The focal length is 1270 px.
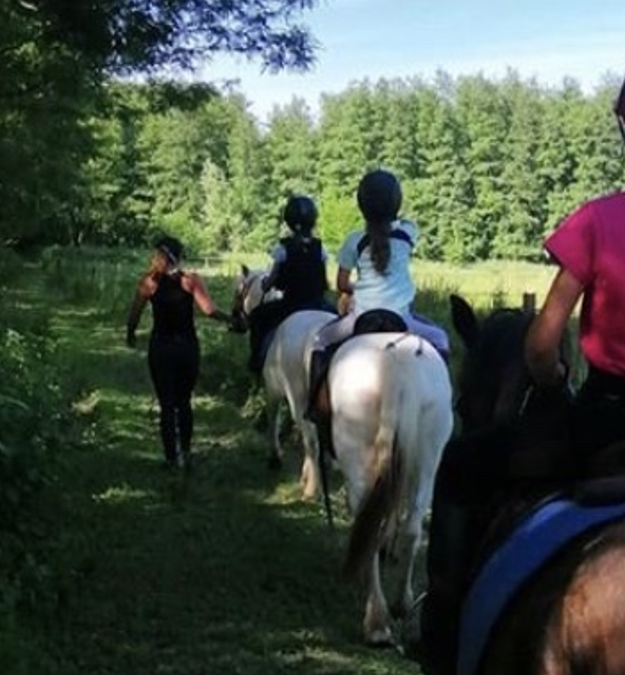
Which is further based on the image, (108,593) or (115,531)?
(115,531)

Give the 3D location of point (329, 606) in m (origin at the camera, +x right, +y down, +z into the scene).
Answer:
(0.11, 1.73, 8.07)

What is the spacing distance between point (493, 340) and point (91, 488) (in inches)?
298

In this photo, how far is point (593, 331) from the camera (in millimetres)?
3227

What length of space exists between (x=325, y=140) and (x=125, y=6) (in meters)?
67.0

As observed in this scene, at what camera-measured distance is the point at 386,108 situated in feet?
260

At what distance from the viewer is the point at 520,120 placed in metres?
77.3

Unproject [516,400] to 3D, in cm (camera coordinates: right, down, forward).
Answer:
(64, 20, 390)

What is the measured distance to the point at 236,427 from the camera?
1526 centimetres

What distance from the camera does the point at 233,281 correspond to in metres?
31.7

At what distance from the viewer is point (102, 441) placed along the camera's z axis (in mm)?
13882

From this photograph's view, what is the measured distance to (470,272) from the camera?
43.4m

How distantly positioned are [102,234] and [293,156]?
28.4 meters

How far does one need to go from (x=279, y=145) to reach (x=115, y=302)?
51.4 metres

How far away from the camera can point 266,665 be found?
6.98 m

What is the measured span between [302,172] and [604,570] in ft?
255

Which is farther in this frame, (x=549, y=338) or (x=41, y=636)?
(x=41, y=636)

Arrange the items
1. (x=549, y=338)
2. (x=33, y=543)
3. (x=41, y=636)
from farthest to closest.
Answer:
(x=33, y=543) → (x=41, y=636) → (x=549, y=338)

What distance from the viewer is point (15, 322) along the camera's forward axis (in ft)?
53.2

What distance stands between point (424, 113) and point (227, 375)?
6163 cm

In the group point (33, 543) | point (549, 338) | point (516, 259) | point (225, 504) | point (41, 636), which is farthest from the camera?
point (516, 259)

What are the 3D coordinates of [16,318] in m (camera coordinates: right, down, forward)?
(-3.77, -0.21, 16.70)
